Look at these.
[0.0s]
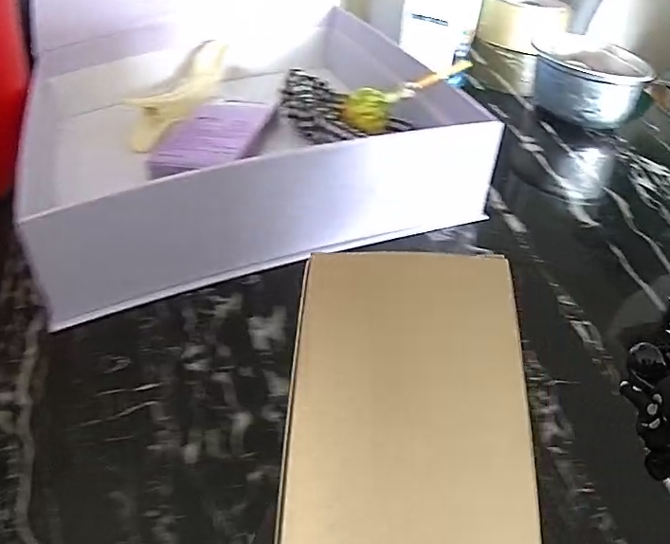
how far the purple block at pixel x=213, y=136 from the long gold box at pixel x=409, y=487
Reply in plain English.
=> The purple block at pixel x=213, y=136 and the long gold box at pixel x=409, y=487 sit about 274 millimeters from each other.
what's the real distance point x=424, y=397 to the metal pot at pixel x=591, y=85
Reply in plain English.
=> Going straight from point x=424, y=397 to the metal pot at pixel x=591, y=85 covers 351 millimeters.
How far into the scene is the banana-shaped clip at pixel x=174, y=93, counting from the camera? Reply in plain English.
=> The distance from the camera to the banana-shaped clip at pixel x=174, y=93 comes out to 360 millimeters.
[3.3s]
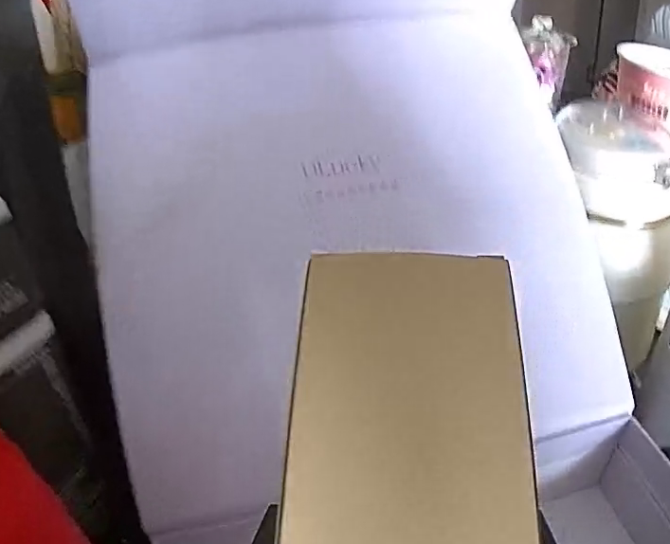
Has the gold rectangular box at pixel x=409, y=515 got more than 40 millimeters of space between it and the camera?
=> yes
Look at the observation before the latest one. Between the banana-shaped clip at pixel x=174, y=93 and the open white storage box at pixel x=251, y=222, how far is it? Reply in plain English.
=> A straight line from the open white storage box at pixel x=251, y=222 to the banana-shaped clip at pixel x=174, y=93 would be 162 millimeters long.
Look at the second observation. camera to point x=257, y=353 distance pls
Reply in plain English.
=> Relative to the camera, point x=257, y=353 sits at a depth of 228 millimeters.
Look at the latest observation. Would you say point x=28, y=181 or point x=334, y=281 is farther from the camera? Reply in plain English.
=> Ranking point x=28, y=181 and point x=334, y=281 by depth, the farther comes out as point x=28, y=181.
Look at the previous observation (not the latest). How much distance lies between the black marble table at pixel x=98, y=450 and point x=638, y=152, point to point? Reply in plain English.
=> The estimated distance from point x=638, y=152 to the black marble table at pixel x=98, y=450 is 401 millimeters.
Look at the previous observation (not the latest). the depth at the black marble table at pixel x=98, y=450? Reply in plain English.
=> The black marble table at pixel x=98, y=450 lies at roughly 194 millimeters from the camera.
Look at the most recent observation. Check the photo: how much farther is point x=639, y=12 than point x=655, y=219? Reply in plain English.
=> The depth of point x=639, y=12 minus the depth of point x=655, y=219 comes out to 1845 millimeters.
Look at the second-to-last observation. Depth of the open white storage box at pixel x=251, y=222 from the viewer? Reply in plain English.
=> The distance from the camera to the open white storage box at pixel x=251, y=222 comes out to 249 millimeters.
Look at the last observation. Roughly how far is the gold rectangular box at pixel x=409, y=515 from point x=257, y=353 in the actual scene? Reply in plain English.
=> Measured in 3D, the distance from the gold rectangular box at pixel x=409, y=515 to point x=257, y=353 is 147 millimeters.
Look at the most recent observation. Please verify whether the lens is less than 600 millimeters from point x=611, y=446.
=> yes
